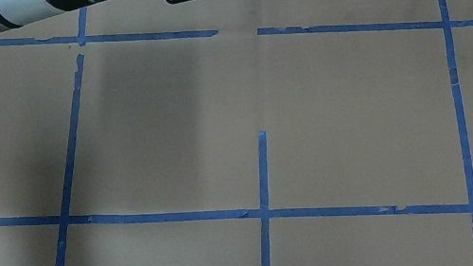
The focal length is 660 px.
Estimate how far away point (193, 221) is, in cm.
78.4
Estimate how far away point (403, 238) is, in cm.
76.8
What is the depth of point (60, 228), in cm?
79.4
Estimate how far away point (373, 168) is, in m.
0.80
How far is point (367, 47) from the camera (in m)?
0.86
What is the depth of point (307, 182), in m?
0.80
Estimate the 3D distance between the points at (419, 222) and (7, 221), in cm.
49.1
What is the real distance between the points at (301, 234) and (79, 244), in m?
0.26
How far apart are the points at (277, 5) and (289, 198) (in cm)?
26.1
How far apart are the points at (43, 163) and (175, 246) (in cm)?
20.1
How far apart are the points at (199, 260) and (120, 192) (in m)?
0.13
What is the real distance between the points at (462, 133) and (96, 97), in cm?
46.4
